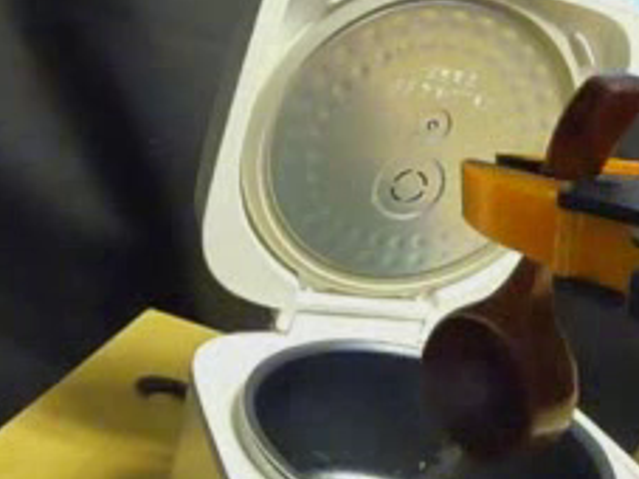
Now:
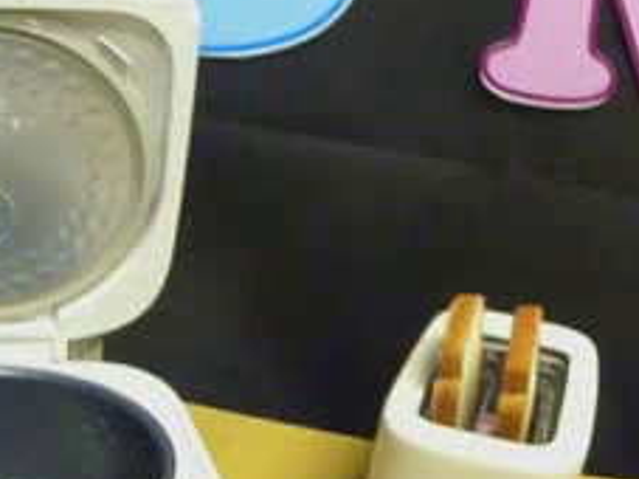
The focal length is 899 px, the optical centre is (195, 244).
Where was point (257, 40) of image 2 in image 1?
hidden
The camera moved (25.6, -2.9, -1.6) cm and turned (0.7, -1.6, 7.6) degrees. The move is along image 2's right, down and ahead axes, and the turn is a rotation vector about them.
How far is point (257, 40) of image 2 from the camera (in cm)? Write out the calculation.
Same point in image 1: hidden, so can't triangulate
Depth: about 75.8 cm
